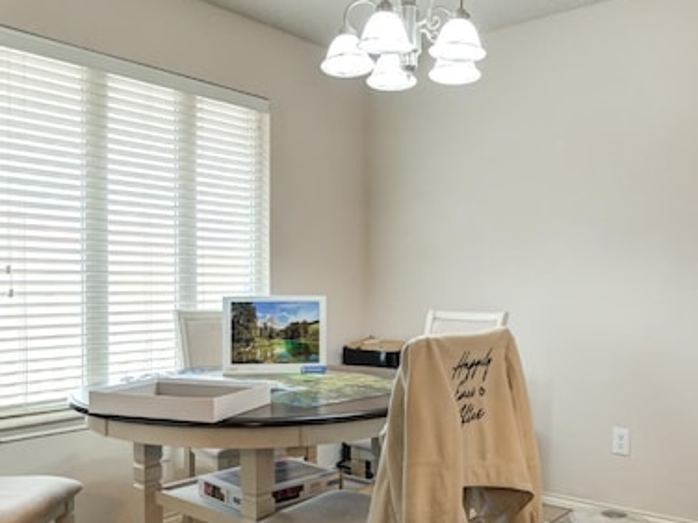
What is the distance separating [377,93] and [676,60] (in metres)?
1.71

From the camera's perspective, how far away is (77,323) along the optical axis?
282cm

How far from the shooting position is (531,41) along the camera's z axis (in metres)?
3.41

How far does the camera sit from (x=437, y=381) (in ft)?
4.60

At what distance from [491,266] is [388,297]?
0.70m

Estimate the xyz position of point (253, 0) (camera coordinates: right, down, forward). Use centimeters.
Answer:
(-45, -125, 327)

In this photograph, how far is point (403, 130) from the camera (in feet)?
12.9

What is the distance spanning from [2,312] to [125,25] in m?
1.32

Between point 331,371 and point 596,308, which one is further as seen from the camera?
point 596,308

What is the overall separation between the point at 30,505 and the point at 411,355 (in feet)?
4.10

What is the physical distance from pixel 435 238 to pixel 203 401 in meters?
2.28

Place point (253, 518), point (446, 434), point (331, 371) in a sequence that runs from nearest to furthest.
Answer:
point (446, 434) → point (253, 518) → point (331, 371)

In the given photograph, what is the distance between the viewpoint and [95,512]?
2.84 meters

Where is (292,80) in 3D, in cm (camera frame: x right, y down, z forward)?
(-30, -99, 371)

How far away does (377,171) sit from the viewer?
159 inches

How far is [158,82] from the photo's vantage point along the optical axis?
309 cm

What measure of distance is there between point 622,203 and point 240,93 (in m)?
1.94

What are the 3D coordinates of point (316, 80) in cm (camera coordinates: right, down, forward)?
(-18, -102, 383)

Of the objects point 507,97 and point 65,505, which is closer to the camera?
point 65,505

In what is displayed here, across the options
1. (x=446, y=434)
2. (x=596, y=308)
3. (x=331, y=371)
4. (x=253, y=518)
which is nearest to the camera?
(x=446, y=434)

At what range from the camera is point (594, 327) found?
3.17 m

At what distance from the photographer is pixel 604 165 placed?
3151 mm

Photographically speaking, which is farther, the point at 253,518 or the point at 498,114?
the point at 498,114
